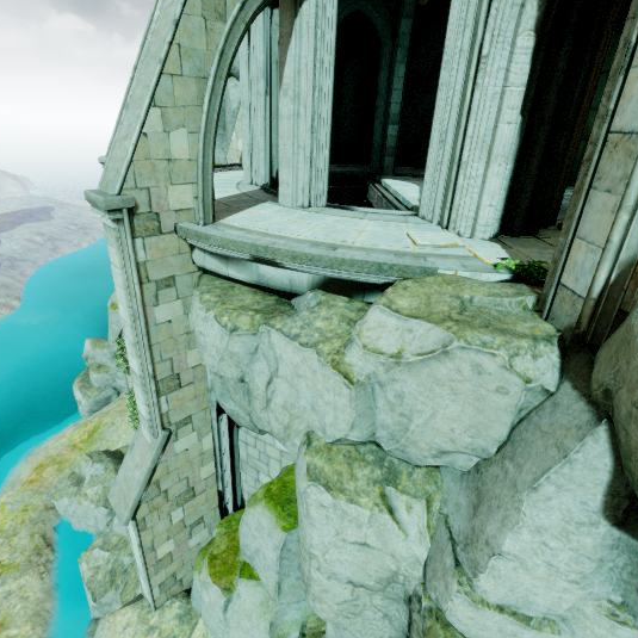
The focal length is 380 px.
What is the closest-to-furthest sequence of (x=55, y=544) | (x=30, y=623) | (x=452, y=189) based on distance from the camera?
(x=452, y=189) < (x=30, y=623) < (x=55, y=544)

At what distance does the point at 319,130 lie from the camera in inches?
316

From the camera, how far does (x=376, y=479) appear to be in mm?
4780

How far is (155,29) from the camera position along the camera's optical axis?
579cm

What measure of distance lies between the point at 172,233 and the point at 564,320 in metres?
5.94

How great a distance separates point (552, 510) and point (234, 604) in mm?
7142

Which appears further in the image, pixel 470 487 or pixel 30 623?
pixel 30 623

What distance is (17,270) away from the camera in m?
42.0

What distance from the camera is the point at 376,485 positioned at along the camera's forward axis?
4.74 metres

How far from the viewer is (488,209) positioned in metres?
6.57

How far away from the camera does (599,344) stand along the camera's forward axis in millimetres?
3693

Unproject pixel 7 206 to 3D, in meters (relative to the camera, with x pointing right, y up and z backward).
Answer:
(-49.43, 17.88, -57.89)

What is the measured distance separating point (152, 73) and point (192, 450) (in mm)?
7569

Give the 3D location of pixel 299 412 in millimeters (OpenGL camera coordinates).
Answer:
(-267, -1245, -5264)

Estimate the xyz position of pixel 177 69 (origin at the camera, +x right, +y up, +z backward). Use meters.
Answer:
(-2.23, 3.91, -5.67)

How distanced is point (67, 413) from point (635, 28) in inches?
1364

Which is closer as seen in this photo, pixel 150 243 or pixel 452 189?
pixel 150 243

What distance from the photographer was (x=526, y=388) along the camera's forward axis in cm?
354

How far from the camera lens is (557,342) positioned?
149 inches

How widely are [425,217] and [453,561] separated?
6.18 m

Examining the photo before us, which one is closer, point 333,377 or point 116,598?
point 333,377

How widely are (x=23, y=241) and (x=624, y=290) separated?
60.0 metres

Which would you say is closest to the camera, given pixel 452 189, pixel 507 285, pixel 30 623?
pixel 507 285
